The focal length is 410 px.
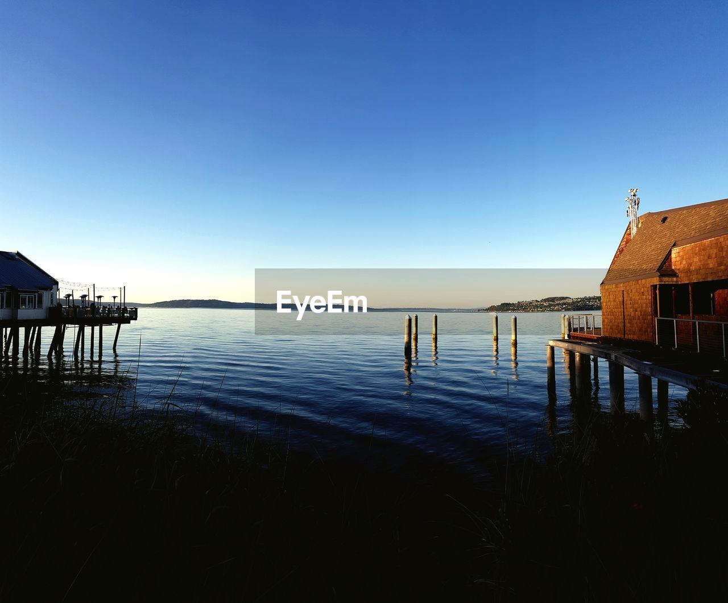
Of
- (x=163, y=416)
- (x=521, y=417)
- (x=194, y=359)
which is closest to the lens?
(x=163, y=416)

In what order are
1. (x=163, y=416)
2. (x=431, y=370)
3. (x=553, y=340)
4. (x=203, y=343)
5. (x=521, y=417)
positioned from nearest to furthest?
(x=163, y=416), (x=521, y=417), (x=553, y=340), (x=431, y=370), (x=203, y=343)

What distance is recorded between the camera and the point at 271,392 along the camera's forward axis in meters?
20.3

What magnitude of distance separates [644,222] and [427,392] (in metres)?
18.3

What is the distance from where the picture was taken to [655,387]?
960 inches

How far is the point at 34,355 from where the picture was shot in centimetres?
3328

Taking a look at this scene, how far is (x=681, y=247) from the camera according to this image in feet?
66.0

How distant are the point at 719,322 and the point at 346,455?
504 inches

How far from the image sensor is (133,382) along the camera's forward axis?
22.8 metres

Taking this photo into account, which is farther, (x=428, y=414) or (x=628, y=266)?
(x=628, y=266)

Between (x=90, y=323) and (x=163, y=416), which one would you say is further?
(x=90, y=323)

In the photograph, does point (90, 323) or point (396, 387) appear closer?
point (396, 387)

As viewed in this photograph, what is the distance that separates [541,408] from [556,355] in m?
23.2

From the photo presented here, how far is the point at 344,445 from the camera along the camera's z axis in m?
12.1

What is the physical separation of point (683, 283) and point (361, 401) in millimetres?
16369

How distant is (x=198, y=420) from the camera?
1401 cm

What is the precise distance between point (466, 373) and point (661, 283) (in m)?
11.7

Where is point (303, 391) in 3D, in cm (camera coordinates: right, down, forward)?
(-306, 452, 2075)

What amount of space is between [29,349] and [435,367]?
39.1 metres

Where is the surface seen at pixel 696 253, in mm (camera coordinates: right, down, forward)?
(15337, -2217, 18969)

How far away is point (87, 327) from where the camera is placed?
6812 cm

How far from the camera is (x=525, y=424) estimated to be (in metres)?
14.8

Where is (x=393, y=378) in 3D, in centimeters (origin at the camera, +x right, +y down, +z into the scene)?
(184, 472, 2539)
